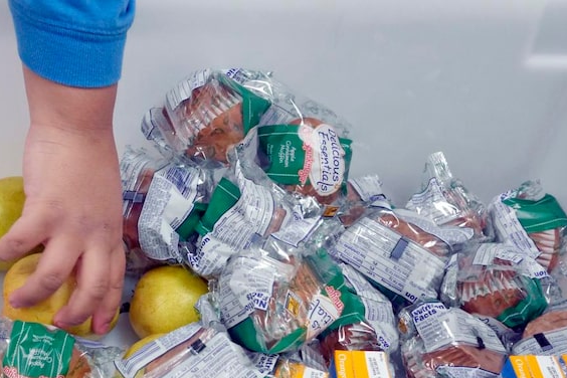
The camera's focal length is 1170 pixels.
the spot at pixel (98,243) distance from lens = 808 mm
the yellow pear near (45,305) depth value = 816 mm
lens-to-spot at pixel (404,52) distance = 928 mm
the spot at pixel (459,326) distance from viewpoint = 817 mm
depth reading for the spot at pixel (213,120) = 862 mm
